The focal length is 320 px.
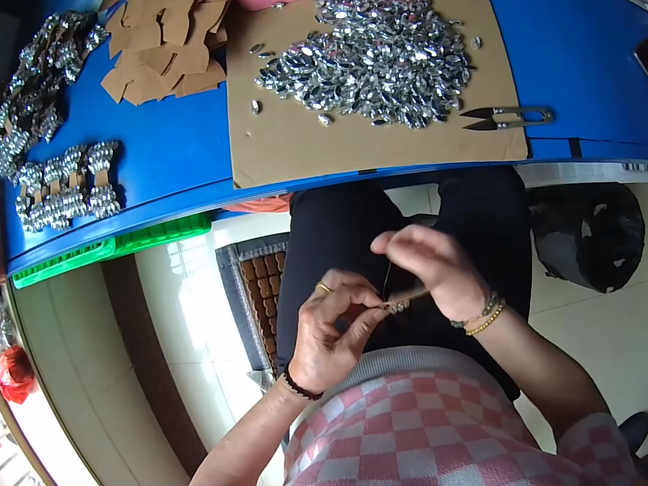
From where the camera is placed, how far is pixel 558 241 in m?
0.645

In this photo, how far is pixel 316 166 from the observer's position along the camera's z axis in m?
0.285

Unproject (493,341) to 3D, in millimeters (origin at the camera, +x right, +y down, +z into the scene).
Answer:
(162, 93, 267)

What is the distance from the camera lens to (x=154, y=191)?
1.029 feet

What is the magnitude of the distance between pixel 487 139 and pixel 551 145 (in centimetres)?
7.8

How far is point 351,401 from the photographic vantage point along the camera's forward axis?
0.300 m

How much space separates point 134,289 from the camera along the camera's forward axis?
104.3 cm

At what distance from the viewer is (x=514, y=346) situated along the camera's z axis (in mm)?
252

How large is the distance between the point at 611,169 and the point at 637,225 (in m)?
0.433

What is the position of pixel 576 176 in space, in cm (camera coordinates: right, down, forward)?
(48.3, -14.4, 47.2)

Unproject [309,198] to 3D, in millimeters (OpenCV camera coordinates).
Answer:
(-20, -63, 448)

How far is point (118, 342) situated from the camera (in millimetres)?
1059

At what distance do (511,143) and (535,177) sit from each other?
1.680 ft

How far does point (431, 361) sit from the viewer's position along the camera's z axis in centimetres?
32.2

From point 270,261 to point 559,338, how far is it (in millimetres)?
1588

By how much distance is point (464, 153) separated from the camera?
272 millimetres
